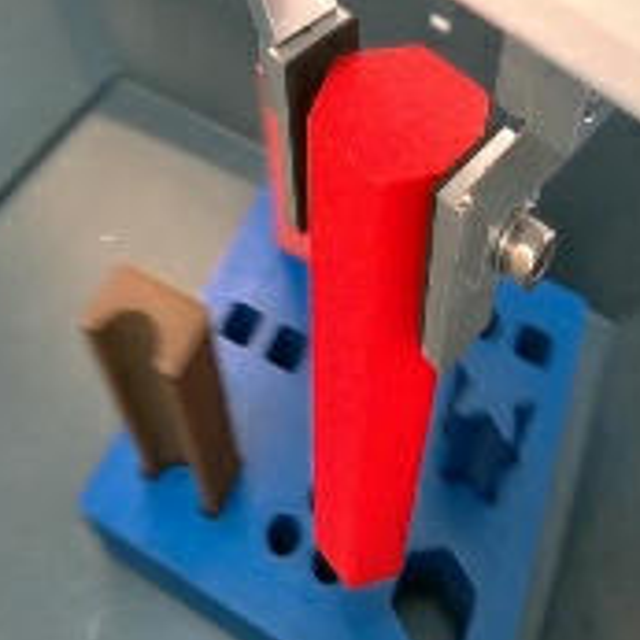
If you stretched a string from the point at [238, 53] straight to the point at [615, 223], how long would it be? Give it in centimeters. 31 cm
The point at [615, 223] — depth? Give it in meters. 0.39 m
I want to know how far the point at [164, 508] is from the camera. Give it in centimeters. 31 cm
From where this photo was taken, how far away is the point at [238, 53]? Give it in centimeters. 49 cm
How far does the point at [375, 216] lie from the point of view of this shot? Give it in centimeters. 12 cm
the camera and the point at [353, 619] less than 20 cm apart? No
